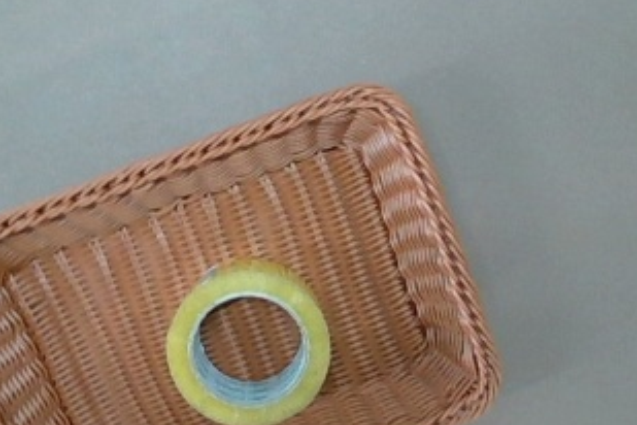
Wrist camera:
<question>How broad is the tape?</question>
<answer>0.113 meters</answer>
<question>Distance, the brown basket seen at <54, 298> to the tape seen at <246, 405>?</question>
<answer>0.161 meters</answer>
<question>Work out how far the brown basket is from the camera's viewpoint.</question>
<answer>0.582 meters</answer>
